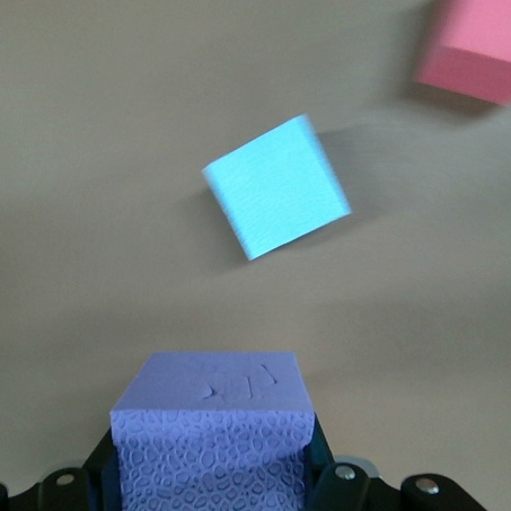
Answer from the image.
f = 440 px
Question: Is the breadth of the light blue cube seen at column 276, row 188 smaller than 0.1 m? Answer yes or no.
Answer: Yes.

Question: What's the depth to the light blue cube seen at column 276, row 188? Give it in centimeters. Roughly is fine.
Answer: Somewhere near 24 cm.

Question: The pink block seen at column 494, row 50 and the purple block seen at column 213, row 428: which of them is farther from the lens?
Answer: I think the pink block.

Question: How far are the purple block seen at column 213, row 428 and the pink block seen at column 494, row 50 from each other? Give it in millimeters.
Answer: Best guess: 234 mm.

